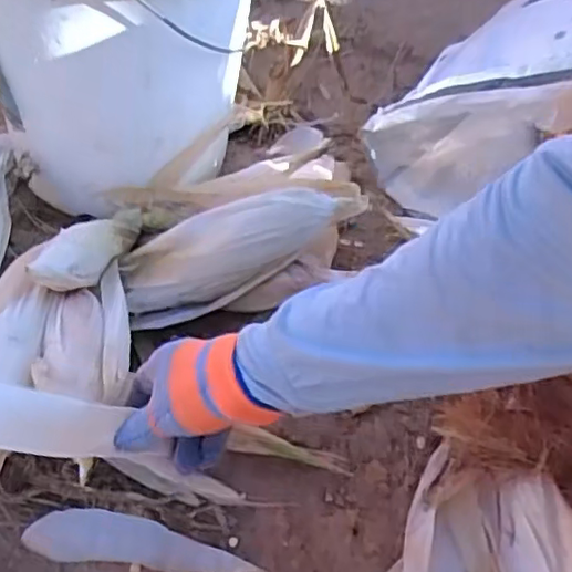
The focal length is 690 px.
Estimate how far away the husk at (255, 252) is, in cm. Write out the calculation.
Endpoints: (133, 318), (365, 201)
Physical span ~ 23.0 cm
Apparent span = sqrt((365 - 133)**2 + (318 - 201)**2) = 260 px
Distance = focal length * physical span / apparent span = 690 * 23.0 / 260 = 61.0 cm
